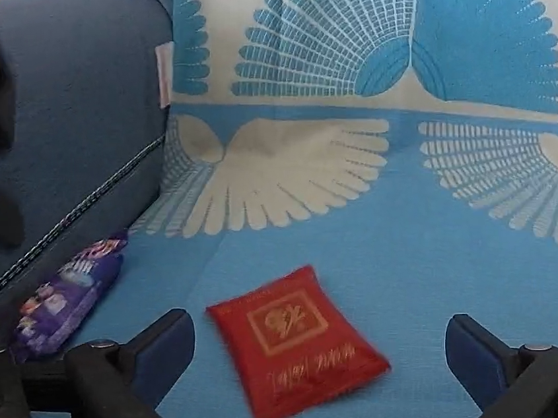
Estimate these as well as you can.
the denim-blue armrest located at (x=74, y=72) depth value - 26.1 centimeters.
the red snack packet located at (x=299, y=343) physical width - 5.1 centimeters.
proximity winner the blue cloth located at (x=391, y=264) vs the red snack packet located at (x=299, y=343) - The red snack packet.
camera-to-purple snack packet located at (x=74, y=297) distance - 22.0 centimeters.
